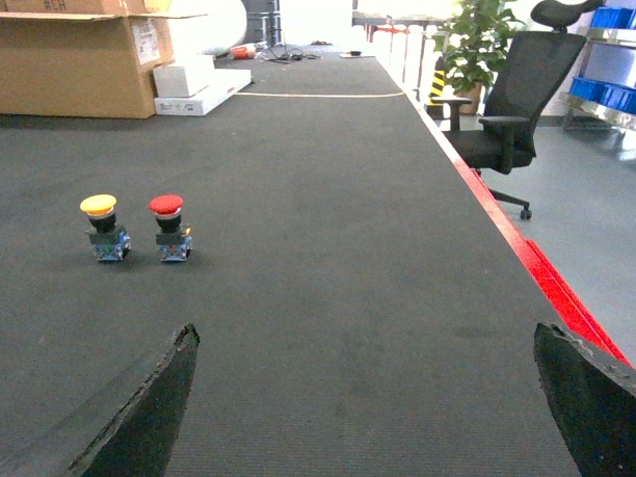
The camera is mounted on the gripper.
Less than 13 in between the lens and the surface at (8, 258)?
no

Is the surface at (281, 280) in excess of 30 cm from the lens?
yes

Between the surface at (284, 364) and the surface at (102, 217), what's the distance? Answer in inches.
11.2 in

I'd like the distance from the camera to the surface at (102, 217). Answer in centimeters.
49.1 cm

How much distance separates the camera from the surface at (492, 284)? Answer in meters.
0.487 m

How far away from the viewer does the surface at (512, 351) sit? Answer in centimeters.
38.8 cm

